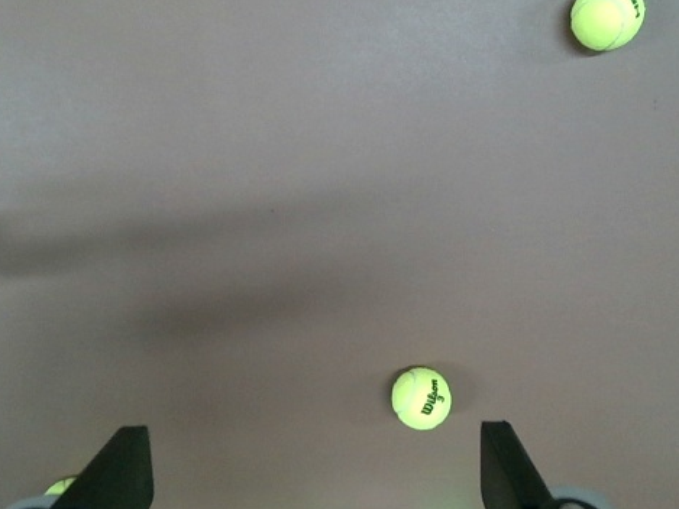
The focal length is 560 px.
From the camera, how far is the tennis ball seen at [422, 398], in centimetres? 62.8 centimetres
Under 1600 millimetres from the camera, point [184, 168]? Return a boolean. true
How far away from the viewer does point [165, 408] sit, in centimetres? 71.2 centimetres
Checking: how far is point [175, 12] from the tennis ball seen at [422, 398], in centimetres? 49.6 centimetres
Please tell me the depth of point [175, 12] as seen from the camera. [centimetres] 58.4 centimetres
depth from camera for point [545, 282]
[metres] 0.642 metres
